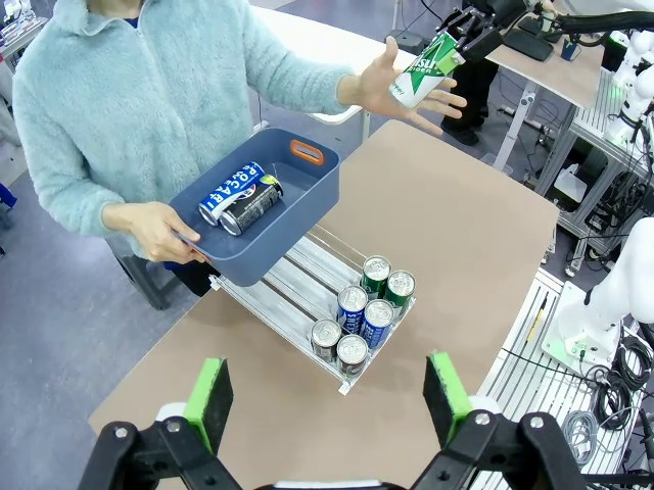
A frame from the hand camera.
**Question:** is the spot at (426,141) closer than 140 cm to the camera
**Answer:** yes

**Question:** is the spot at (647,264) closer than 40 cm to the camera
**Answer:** no

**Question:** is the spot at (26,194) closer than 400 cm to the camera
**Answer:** yes

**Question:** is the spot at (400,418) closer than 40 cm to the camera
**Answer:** no

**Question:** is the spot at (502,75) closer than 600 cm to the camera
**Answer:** yes

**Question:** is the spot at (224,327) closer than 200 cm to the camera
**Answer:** yes

